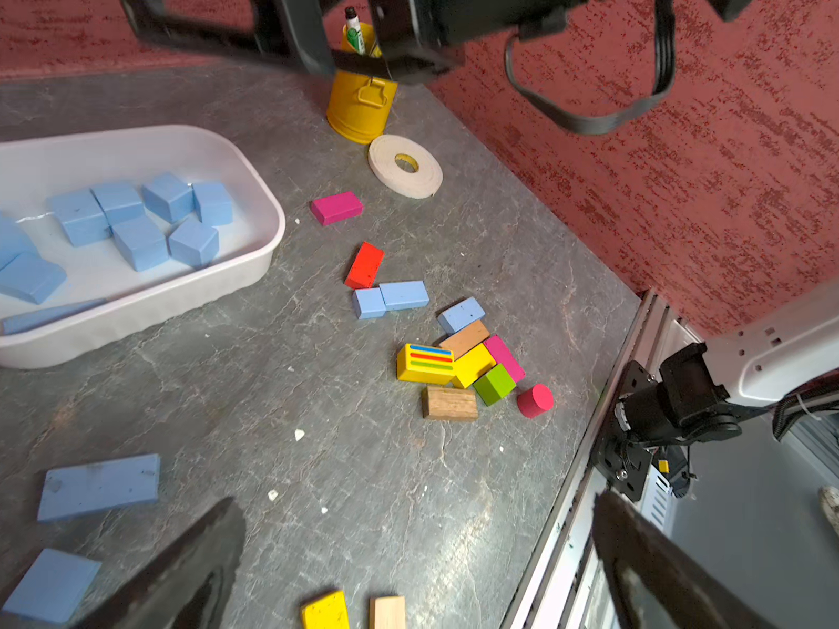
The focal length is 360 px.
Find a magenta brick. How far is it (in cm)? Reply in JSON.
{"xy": [336, 206], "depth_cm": 45.2}
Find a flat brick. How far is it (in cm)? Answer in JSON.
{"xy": [98, 487], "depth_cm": 23.9}
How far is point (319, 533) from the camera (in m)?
0.29
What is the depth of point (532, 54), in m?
0.63
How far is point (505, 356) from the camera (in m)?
0.44
